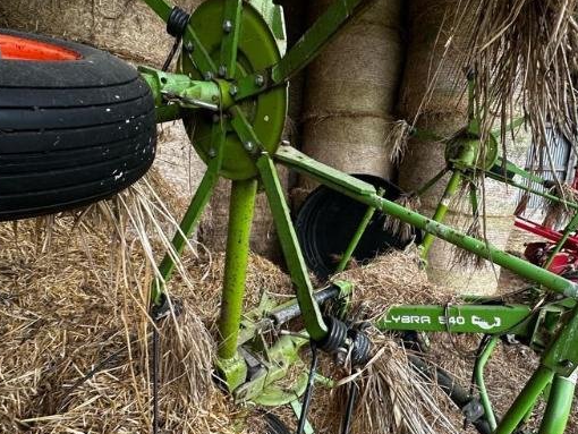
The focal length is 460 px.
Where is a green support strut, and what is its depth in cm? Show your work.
Position in the image: (236, 279)
Edge pixels: (227, 385), (243, 181)
Size in pixels = sqrt((243 - 227)**2 + (385 - 181)**2) = 205 px
Actual size ~ 60.5 cm
Distance from the camera = focal length * actual size / size in pixels = 460 * 60.5 / 205 = 135.8 cm
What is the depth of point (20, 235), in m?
2.065
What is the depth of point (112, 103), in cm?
86.2
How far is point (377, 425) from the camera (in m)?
1.346
